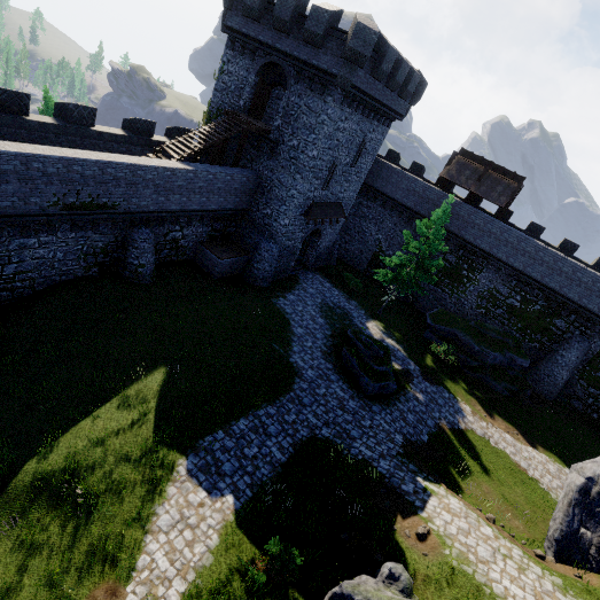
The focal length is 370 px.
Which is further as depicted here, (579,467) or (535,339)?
(535,339)

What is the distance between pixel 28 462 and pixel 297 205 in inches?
774

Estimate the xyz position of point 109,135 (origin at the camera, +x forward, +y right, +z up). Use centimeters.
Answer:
(2001, -1037, 899)

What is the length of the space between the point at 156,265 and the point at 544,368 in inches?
1218

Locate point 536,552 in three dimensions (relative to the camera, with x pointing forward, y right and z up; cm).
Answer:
(1293, 827, -879)

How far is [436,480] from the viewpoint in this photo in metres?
15.6

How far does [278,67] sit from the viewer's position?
24019 mm

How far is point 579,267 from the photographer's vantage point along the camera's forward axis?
90.9 feet

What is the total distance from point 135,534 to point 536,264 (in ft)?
104

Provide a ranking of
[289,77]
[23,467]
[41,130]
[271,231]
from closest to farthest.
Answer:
[23,467]
[41,130]
[289,77]
[271,231]

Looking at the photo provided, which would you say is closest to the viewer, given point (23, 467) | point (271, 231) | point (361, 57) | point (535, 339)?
point (23, 467)

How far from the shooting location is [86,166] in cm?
1604

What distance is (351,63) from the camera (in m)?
20.1

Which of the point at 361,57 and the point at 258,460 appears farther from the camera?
the point at 361,57

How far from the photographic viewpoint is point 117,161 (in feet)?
55.8

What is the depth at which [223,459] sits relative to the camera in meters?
14.4

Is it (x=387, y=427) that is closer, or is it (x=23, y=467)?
(x=23, y=467)

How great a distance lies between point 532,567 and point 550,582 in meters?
0.53

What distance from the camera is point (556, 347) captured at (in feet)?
98.5

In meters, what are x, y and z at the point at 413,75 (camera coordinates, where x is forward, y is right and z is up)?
(24.92, 7.96, 15.74)

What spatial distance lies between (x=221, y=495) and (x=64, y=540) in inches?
184

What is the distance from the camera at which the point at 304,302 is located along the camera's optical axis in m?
27.1

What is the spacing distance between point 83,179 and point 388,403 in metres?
18.8
